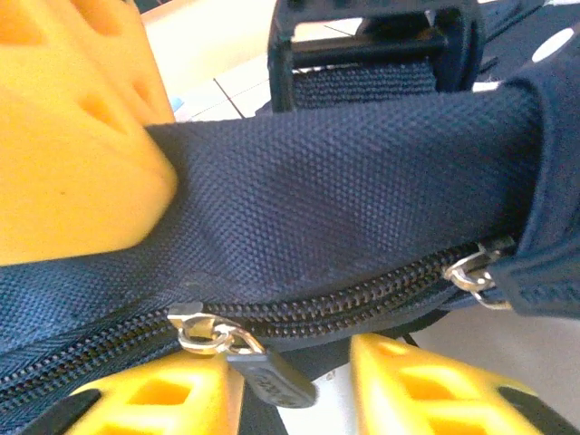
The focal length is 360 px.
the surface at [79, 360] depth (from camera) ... 0.066 m
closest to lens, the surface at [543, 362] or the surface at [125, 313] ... the surface at [125, 313]
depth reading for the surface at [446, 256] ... 0.067 m
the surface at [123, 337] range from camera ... 0.067 m
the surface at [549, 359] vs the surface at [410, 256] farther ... the surface at [549, 359]
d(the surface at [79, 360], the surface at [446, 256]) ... 0.072 m
